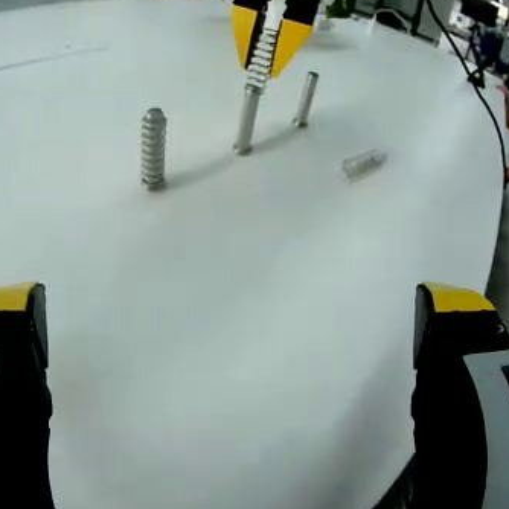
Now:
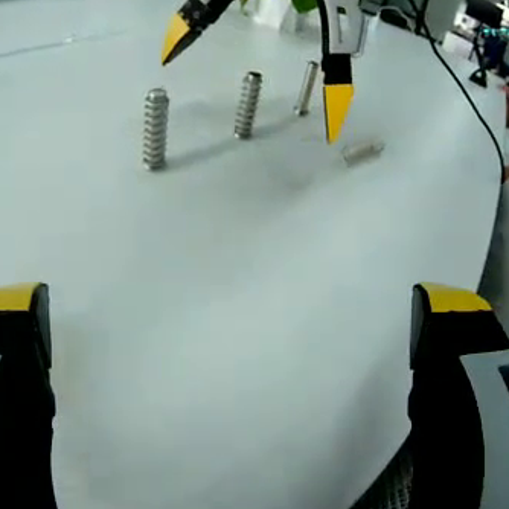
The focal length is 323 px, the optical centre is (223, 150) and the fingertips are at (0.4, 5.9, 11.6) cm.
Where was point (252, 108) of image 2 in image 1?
[250, 122]
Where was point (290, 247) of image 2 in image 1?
[293, 265]
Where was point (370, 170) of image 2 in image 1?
[372, 181]
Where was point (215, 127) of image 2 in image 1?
[214, 144]
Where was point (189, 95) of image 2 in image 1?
[187, 113]
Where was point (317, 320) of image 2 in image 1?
[321, 334]
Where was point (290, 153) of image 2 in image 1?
[290, 167]
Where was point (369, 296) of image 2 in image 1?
[370, 304]
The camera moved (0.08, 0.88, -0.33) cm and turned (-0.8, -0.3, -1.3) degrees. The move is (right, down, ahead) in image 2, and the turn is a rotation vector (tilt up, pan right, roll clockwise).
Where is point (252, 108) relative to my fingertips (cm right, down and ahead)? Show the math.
Same point in image 1: (250, 122)
Lens distortion: small
With the camera's turn undone = (250, 122) rotated by (0.8, 0.3, 1.3) degrees = (252, 118)
Disparity in y = 118 - 108 = 10 px
Pixels from centre = 118 - 150 = -32 px
Depth = (focal length · move down - pixels from centre · move ahead) / disparity = (323 · 0.88 - (-32) · (-0.33)) / 10 = (284.24 - 10.56) / 10 = 273.68 / 10 = 27.4 cm
Right of the camera = (x - centre x) · depth / focal length = (252 - 223) · 27.4 / 323 = 2.5 cm
Down from the camera = (y - centre y) · depth / focal length = (108 - 150) · 27.4 / 323 = -3.6 cm
From the fingertips = (right, down, depth) - fingertips = (2.5, -3.6, 27.4) - (0.4, 5.9, 11.6) = (2.1, -9.5, 15.8) cm
Between the fingers? no
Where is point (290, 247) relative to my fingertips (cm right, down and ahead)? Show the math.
Same point in image 1: (293, 265)
Lens distortion: too large to triangulate
Depth ≈ 18.6 cm
Right of the camera ≈ 4.0 cm
Down from the camera ≈ 5.9 cm
From the fingertips = (right, down, depth) - fingertips = (4.0, 5.9, 18.6) - (0.4, 5.9, 11.6) = (3.6, 0.0, 7.0) cm
Between the fingers? no
